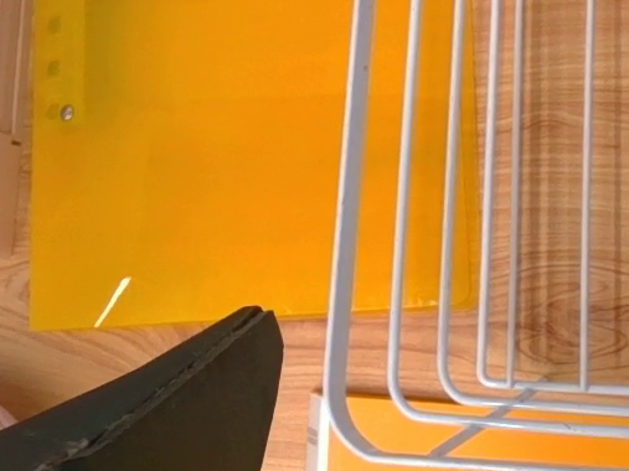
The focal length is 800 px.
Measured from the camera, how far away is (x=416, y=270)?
35.2 centimetres

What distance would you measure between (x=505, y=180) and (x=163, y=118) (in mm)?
182

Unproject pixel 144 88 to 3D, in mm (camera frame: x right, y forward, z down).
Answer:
(-83, 431, -75)

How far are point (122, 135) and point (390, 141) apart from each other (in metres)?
0.148

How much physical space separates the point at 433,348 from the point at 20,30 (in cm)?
30.4

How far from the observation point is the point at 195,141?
0.414 m

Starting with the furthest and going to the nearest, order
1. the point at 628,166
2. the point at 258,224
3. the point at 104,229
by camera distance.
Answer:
the point at 104,229 > the point at 258,224 > the point at 628,166

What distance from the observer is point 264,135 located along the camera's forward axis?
0.396 m

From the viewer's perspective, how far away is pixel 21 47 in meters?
0.486

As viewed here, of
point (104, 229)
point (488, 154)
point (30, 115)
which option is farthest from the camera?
point (30, 115)

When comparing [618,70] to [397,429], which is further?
[397,429]

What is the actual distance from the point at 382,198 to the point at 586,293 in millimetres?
102

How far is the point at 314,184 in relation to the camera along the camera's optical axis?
0.381 metres

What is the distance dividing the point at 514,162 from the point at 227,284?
15.1 centimetres

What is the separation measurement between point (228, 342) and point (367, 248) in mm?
238

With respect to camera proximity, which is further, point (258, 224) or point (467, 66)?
point (258, 224)

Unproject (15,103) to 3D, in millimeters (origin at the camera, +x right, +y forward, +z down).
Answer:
(-162, 488, -74)

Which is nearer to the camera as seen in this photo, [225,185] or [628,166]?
[628,166]

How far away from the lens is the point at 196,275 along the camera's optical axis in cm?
40.8

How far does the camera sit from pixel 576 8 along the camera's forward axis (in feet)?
1.077

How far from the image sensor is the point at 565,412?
310 millimetres

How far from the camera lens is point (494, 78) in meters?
0.341

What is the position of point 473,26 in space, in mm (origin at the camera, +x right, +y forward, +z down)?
(72, 352, -94)
